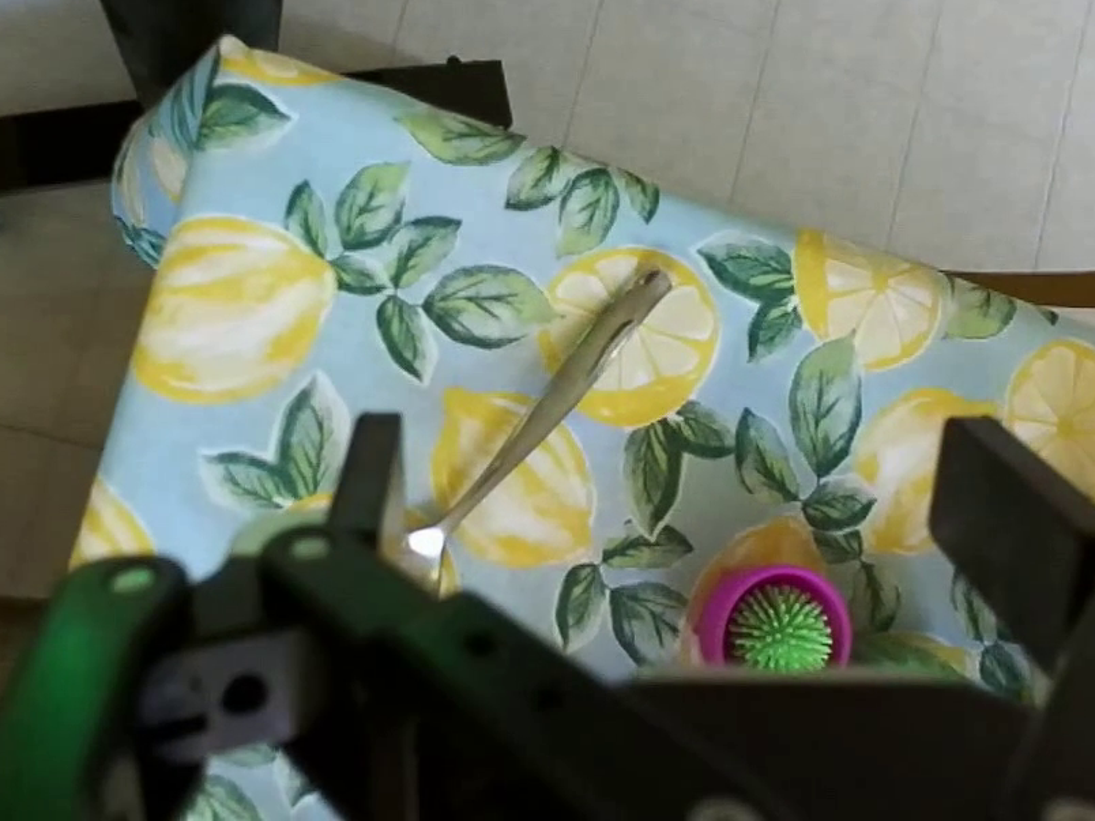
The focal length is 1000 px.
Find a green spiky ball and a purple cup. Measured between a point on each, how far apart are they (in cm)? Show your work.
Green spiky ball: pixel (778, 628), depth ≈ 39.4 cm
Purple cup: pixel (741, 580), depth ≈ 39.0 cm
Difference in the image plane ≈ 2.5 cm
Depth difference = 39.4 - 39.0 = 0.4 cm
Total distance = √(difference in the image plane² + depth difference²) = √(2.5² + 0.4²) = 2.5 cm
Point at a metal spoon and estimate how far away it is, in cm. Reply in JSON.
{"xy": [627, 312], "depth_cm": 41.0}
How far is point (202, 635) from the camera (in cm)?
11.0
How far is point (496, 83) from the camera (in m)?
1.11
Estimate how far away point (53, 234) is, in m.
1.05
